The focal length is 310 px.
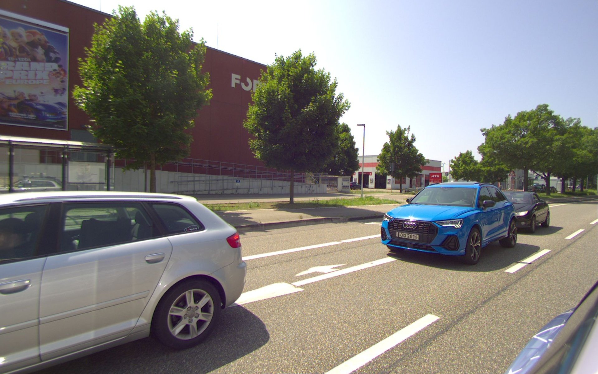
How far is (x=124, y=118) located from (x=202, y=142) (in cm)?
1558

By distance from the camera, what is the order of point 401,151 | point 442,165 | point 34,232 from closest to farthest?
1. point 34,232
2. point 401,151
3. point 442,165

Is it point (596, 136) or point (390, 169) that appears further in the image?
point (596, 136)

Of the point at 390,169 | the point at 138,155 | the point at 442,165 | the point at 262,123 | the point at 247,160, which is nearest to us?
the point at 138,155

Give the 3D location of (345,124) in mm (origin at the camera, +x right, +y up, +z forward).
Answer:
(6995, 7860, 43159)

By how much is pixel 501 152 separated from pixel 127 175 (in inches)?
1503

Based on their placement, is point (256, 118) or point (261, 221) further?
point (256, 118)

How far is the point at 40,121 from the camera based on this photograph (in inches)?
760

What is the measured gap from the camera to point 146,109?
11262 mm

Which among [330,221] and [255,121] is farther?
[255,121]

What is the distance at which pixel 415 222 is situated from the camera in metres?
6.11

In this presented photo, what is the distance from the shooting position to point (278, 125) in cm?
1637

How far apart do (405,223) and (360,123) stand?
17960 mm

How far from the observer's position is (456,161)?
5600cm

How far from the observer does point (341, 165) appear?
133 ft

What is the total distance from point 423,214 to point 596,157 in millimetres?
60308

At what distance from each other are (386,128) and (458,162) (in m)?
24.2

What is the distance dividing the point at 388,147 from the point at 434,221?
3607 centimetres

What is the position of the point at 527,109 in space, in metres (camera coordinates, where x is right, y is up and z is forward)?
(27.23, 8.33, 36.27)

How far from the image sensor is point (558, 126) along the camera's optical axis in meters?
35.1

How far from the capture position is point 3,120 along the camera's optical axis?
1819 centimetres

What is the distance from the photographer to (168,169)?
24.4 metres

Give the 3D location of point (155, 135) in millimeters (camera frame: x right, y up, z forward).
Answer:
(-5146, 1709, 11381)
